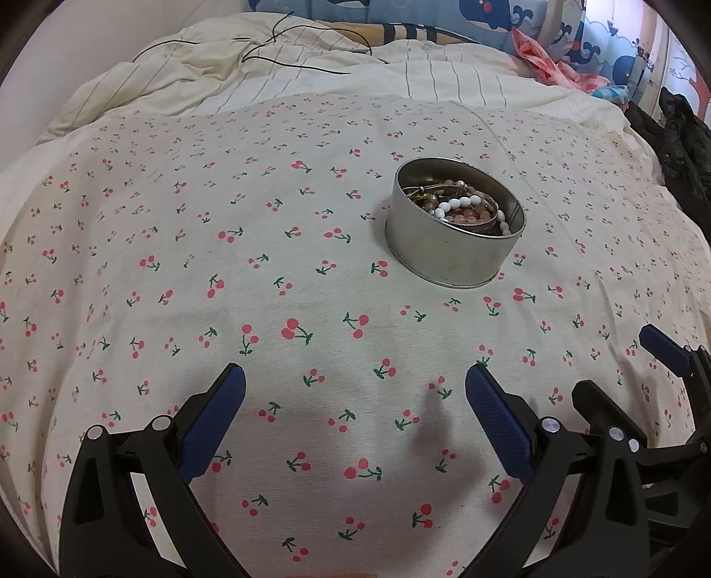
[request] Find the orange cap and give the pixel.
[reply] Orange cap not visible
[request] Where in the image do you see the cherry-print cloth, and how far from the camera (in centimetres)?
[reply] 266,267, 17.6 cm
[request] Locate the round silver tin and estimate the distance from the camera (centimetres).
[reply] 448,253, 16.0 cm
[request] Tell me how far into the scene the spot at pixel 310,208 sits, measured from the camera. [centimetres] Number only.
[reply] 21.0
